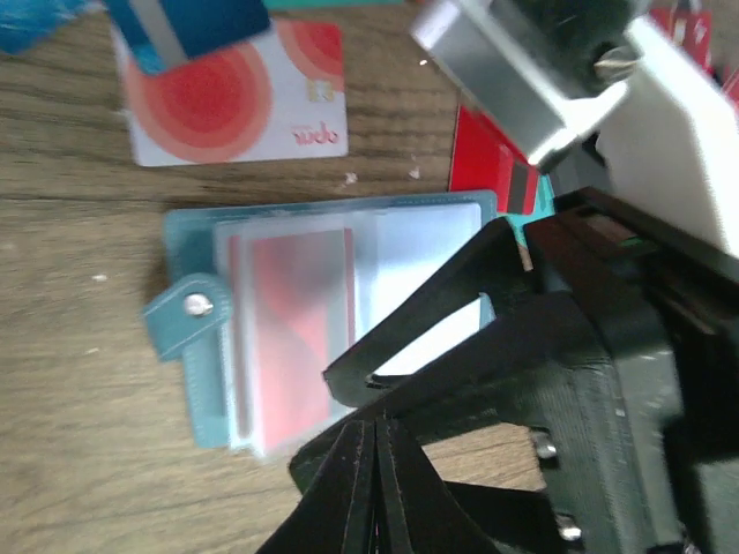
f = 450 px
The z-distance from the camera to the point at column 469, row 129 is 22.4 centimeters.
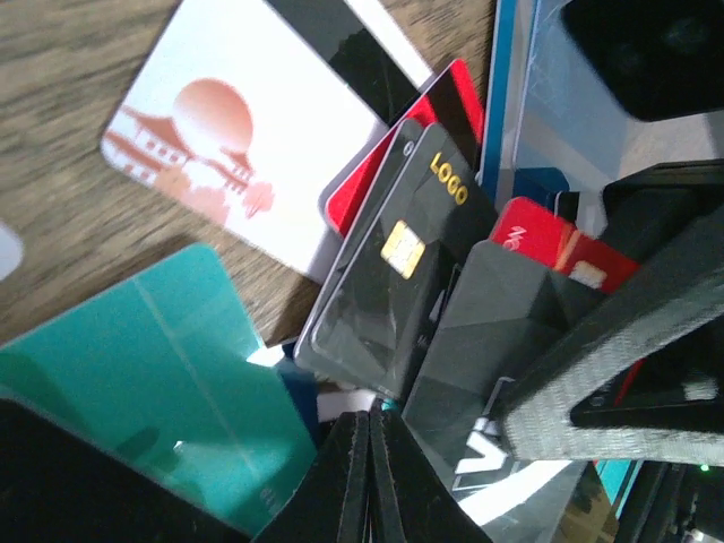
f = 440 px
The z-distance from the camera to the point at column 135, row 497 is 6.6 centimeters.
